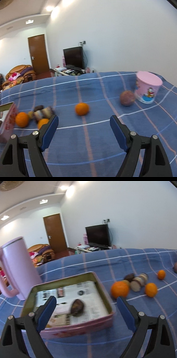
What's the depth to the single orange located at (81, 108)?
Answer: I'd estimate 8.4in.
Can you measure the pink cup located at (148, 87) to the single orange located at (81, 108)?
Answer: Around 8.2in, point to point.
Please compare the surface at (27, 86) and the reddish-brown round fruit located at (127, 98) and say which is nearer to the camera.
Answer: Closer: the reddish-brown round fruit located at (127, 98)
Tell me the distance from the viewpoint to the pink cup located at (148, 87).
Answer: About 8.2in.
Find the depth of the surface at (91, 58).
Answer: Estimated at 58.0in.
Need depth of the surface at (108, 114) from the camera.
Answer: Close to 8.4in.
